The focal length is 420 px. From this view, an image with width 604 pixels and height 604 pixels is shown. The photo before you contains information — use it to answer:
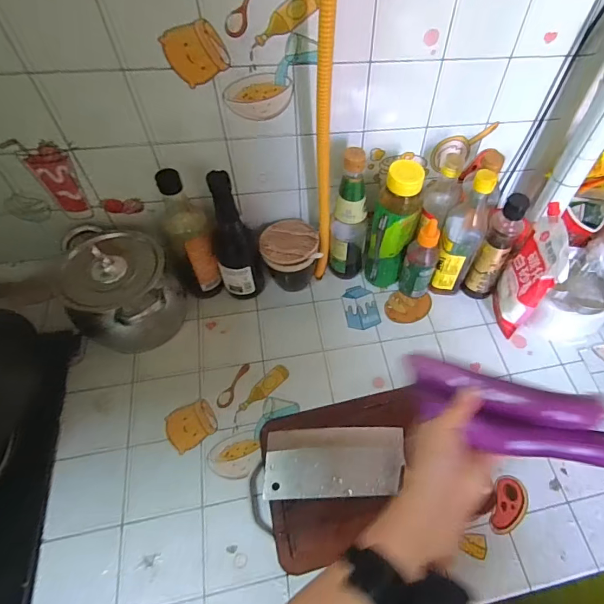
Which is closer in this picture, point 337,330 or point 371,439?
point 371,439

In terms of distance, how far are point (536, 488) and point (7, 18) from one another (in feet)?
2.81

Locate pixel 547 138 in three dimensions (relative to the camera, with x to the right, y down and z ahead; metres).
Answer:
(0.434, -0.285, 0.681)

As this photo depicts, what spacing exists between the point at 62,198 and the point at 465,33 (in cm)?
60.6

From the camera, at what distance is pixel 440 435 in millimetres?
382

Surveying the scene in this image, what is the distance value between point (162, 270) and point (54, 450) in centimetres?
28.7

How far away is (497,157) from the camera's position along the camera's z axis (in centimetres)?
60.9

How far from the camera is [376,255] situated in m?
0.71

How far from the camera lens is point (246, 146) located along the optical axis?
619mm

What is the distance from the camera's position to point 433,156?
66.7cm

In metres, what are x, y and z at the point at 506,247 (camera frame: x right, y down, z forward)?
(0.331, -0.086, 0.633)

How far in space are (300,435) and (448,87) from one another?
534 mm

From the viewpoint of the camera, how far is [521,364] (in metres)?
0.67

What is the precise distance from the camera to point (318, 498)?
55.4 cm

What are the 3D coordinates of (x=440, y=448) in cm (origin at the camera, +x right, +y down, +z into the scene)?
(13.1, 13.7, 37.6)

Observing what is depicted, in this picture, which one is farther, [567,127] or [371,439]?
[567,127]

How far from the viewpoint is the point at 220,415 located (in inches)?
25.78

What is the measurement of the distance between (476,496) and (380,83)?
518 millimetres

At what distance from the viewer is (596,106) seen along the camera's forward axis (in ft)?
1.76

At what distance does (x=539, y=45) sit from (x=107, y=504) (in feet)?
2.78

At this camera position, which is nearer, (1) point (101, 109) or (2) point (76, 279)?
(1) point (101, 109)
